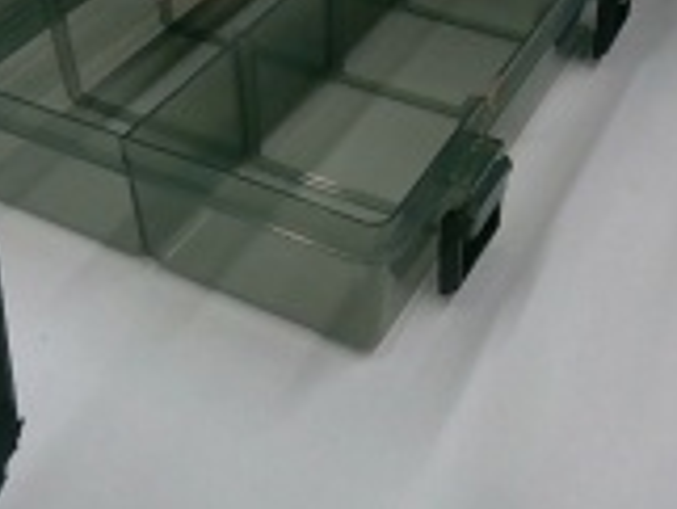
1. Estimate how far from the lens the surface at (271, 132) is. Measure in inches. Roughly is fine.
approximately 11in
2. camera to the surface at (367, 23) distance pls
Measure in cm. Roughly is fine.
approximately 31cm
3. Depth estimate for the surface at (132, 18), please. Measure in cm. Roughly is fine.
approximately 30cm
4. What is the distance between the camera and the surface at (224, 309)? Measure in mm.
approximately 222mm
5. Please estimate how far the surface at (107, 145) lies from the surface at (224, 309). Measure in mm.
approximately 48mm
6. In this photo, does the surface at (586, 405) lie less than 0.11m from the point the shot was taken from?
no
